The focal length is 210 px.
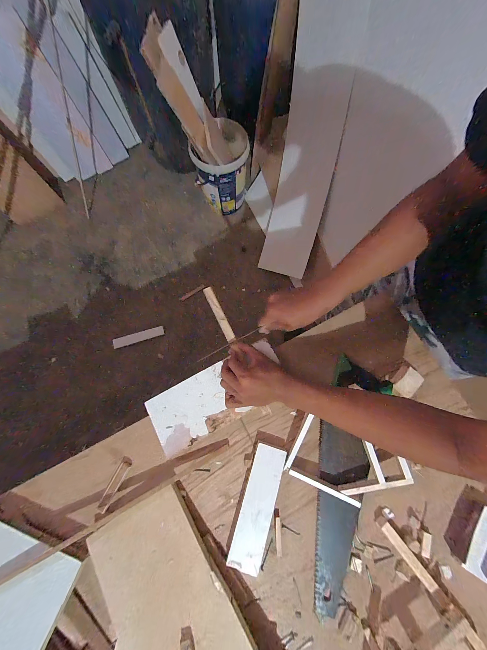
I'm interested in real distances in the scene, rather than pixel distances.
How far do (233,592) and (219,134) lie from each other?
1.526m

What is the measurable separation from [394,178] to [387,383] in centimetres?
92.9

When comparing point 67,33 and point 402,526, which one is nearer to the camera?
point 402,526

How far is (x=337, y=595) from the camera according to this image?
1.186 feet

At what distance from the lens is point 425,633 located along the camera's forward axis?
13.37 inches

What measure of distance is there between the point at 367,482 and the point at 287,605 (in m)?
0.253

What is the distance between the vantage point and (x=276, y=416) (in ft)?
1.405

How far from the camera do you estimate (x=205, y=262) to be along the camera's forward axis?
1.326m

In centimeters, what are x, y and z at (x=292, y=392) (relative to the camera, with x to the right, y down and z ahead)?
(8.7, 12.0, 36.5)

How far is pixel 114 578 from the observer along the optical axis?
354 millimetres

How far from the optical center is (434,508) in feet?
1.269

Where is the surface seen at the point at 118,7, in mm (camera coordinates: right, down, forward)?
(-421, -1071, 698)

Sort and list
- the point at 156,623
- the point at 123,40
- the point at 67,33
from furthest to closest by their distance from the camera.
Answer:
the point at 67,33 > the point at 123,40 > the point at 156,623

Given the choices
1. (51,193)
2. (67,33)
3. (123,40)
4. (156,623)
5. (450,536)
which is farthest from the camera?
(51,193)

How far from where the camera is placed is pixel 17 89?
1080 millimetres

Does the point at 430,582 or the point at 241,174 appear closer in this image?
the point at 430,582

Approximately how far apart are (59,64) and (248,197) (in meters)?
1.136

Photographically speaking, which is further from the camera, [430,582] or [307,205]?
[307,205]

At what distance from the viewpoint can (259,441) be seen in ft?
1.362

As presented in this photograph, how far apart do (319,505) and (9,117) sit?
2.161m

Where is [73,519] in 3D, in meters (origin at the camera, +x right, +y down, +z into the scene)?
(-0.319, 0.364, 0.388)

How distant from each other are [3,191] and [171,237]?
0.970m

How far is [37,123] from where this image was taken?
3.914 ft
